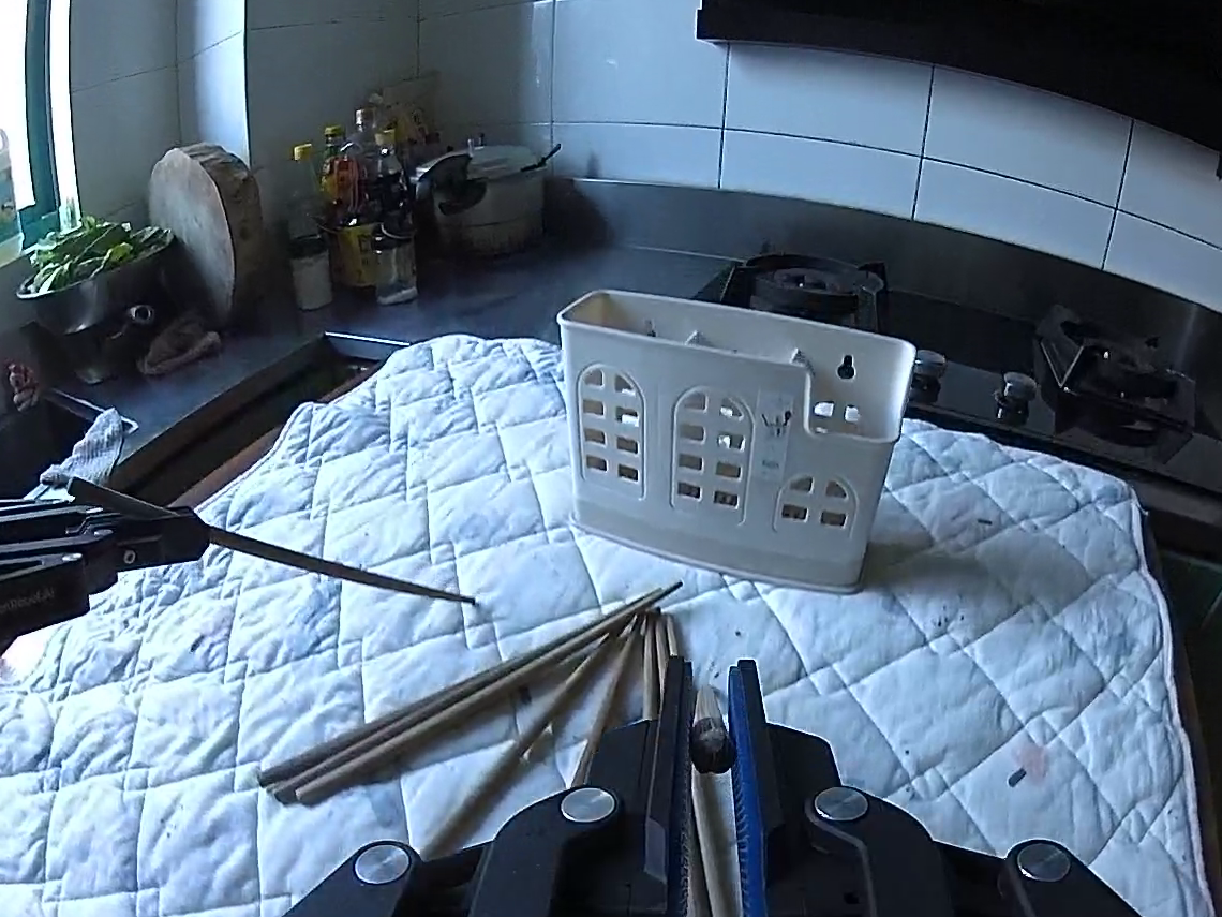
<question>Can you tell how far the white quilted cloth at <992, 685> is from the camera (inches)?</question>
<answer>Close to 13.2 in.</answer>
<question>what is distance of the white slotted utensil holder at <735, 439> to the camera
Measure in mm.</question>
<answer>Roughly 352 mm.</answer>
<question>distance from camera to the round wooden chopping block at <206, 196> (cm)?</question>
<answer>Estimated at 63.3 cm.</answer>
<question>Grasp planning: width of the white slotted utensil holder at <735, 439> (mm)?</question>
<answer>Roughly 185 mm.</answer>
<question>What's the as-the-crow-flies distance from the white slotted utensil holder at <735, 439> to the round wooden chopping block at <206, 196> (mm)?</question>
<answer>That's roughly 843 mm.</answer>
